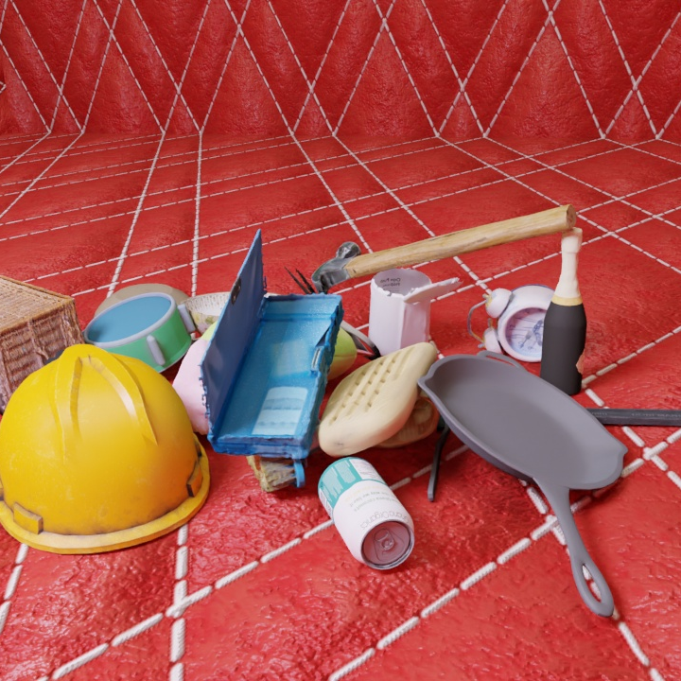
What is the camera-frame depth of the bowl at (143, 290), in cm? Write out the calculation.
Edge pixels: (95, 310), (188, 296)
True span across the view ≈ 13.3 cm
Span in the image = √((188 − 95)² + (310 − 296)²) = 94 px
Focal length ≈ 870 px
Depth = focal length × true span / span in the image = 870 × 13.3 / 94 = 123.1 cm
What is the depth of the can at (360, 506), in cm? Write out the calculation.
Edge pixels: (333, 463), (400, 564)
True span across the view ≈ 10.0 cm
Span in the image = √((400 − 333)² + (564 − 463)²) = 121 px
Depth = focal length × true span / span in the image = 870 × 10.0 / 121 = 71.9 cm
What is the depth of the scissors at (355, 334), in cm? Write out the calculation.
Edge pixels: (295, 269), (375, 358)
True span across the view ≈ 14.5 cm
Span in the image = √((375 − 295)² + (358 − 269)²) = 120 px
Depth = focal length × true span / span in the image = 870 × 14.5 / 120 = 105.1 cm
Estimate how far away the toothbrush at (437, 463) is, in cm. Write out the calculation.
Edge pixels: (444, 420), (430, 501)
True span across the view ≈ 8.0 cm
Span in the image = √((444 − 430)² + (501 − 420)²) = 82 px
Depth = focal length × true span / span in the image = 870 × 8.0 / 82 = 84.9 cm
